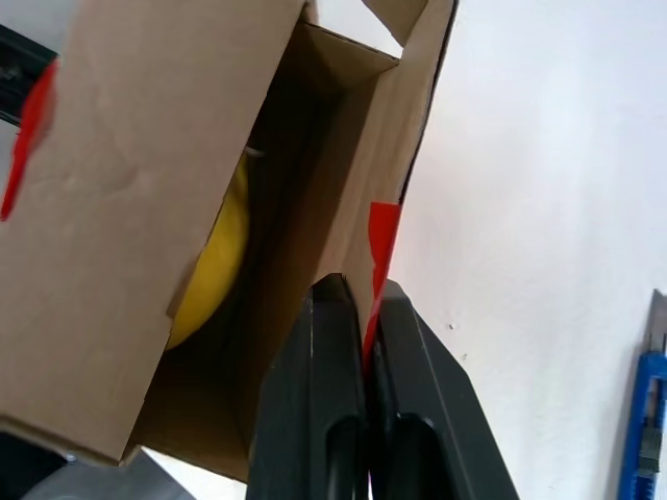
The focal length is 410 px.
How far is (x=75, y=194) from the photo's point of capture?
9.1cm

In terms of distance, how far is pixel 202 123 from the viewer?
93 mm

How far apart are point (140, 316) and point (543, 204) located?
0.21 m

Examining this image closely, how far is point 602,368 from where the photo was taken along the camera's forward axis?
21.3 cm

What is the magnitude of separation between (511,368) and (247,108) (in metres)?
0.19

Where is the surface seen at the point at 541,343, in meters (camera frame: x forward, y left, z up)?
(0.214, -0.114, -0.051)

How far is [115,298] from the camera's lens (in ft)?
0.29

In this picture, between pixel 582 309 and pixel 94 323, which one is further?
pixel 582 309

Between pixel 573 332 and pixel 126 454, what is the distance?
8.47 inches

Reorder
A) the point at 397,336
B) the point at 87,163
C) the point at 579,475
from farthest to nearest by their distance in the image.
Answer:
the point at 579,475 > the point at 87,163 > the point at 397,336

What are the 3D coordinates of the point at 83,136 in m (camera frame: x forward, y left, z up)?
(0.091, 0.053, 0.024)

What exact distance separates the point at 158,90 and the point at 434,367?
0.08 m

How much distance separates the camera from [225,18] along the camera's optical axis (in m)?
0.09

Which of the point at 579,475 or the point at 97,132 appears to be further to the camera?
the point at 579,475

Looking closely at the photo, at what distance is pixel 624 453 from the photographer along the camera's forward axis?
0.21m

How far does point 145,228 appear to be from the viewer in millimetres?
91

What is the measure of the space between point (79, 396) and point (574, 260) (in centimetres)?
22.8

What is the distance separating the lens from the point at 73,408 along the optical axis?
87 mm

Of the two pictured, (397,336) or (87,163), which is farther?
(87,163)

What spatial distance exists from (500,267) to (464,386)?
0.556 feet

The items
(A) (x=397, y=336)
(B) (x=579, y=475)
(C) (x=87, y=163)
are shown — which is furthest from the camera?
(B) (x=579, y=475)

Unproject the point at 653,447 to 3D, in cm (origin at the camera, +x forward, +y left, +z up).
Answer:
(20.5, -16.7, -10.3)

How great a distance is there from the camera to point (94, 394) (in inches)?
3.45
